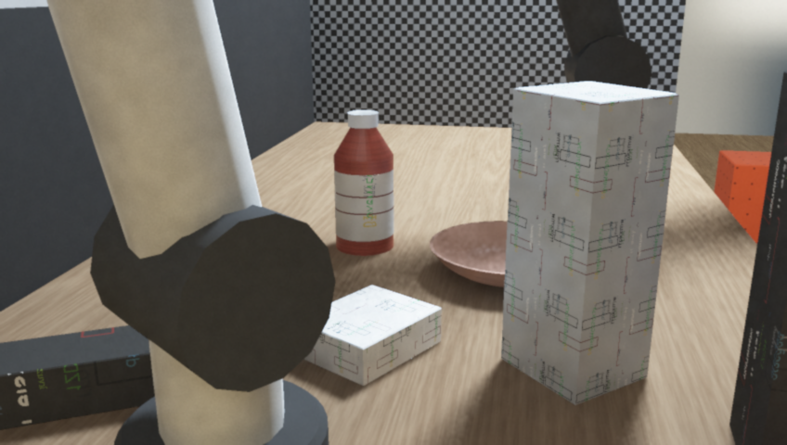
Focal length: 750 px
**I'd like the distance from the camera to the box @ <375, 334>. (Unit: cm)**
about 51.4 centimetres

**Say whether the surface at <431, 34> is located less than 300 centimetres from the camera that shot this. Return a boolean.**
true

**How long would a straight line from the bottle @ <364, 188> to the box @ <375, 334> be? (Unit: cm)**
about 23.9 centimetres

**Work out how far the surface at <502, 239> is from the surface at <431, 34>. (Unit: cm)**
about 73.5 centimetres

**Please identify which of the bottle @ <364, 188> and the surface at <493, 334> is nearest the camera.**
the surface at <493, 334>

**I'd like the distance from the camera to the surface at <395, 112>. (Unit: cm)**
about 144.3 centimetres

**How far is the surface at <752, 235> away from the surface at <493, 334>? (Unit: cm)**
about 251.2 centimetres

